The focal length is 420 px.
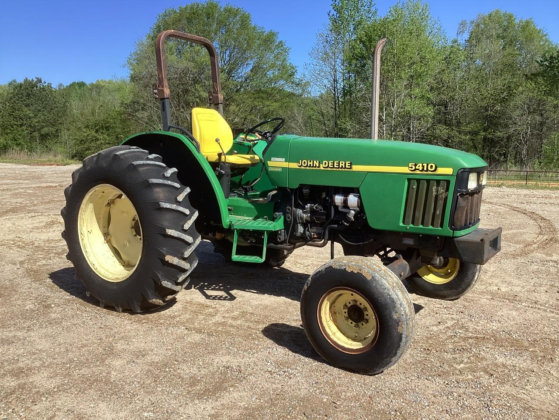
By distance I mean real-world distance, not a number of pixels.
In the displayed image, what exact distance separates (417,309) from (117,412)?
2695 mm

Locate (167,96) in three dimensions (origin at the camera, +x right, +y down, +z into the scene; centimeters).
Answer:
(-112, -113, 423)

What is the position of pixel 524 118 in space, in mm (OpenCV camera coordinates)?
(14158, -5266, 24500)

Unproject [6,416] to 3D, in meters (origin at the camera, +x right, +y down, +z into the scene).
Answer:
(-1.50, 1.13, 2.33)

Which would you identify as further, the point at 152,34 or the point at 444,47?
the point at 152,34

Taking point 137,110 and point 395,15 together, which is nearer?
point 395,15

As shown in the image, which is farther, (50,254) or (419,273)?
(50,254)

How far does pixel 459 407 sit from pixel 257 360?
1.30 m

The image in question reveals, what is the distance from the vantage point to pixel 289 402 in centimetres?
249

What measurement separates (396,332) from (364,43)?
22.6 m

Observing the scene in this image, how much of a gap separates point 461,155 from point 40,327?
357 cm

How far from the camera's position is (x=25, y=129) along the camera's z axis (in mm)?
36906

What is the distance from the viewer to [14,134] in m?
36.2

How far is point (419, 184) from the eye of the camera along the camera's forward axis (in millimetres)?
3129

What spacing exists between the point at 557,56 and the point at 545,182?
14059mm

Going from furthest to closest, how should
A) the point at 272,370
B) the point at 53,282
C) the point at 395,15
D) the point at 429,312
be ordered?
the point at 395,15
the point at 53,282
the point at 429,312
the point at 272,370

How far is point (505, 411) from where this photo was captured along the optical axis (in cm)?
243

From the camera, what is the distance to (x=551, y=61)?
24031 millimetres

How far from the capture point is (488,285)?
15.0 ft

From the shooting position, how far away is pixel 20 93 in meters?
37.7

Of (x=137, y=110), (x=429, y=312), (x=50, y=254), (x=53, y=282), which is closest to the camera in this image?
(x=429, y=312)

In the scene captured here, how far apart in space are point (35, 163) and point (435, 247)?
26.5 m

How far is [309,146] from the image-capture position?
357 centimetres
